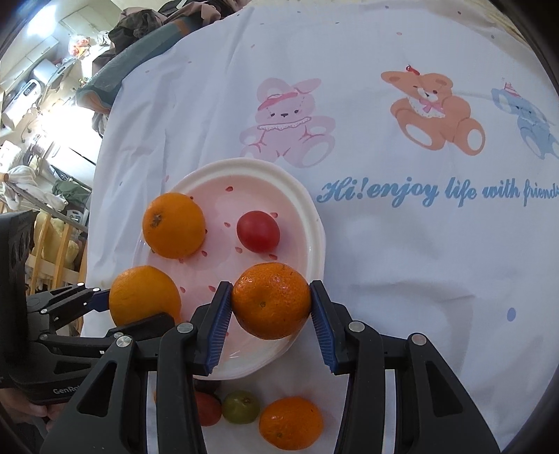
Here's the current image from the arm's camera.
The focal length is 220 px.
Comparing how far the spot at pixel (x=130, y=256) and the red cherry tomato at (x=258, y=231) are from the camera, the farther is the spot at pixel (x=130, y=256).
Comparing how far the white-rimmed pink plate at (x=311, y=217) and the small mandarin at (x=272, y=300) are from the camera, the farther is the white-rimmed pink plate.
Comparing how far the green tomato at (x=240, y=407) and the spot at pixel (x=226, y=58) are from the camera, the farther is the spot at pixel (x=226, y=58).
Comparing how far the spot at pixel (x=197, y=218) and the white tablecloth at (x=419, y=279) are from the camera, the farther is the spot at pixel (x=197, y=218).
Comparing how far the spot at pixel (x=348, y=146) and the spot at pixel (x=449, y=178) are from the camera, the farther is the spot at pixel (x=348, y=146).
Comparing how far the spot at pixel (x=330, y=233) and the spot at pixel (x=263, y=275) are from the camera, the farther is the spot at pixel (x=330, y=233).
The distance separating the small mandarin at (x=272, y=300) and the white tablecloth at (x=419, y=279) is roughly ten centimetres.
